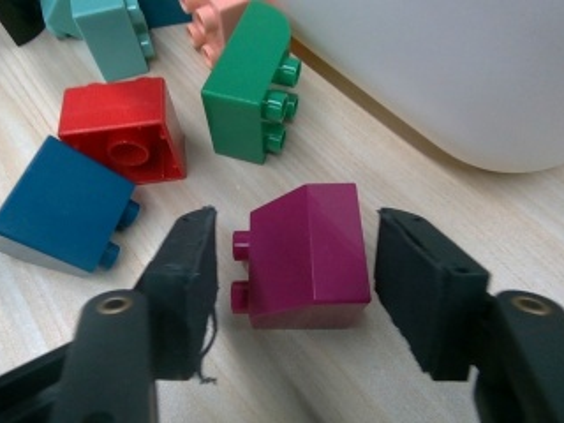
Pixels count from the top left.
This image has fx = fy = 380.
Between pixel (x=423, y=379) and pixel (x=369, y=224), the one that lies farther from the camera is pixel (x=369, y=224).
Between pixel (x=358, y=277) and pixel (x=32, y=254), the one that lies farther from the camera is pixel (x=32, y=254).
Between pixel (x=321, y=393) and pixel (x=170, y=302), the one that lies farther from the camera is pixel (x=321, y=393).
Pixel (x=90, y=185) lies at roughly 111 mm from the camera.
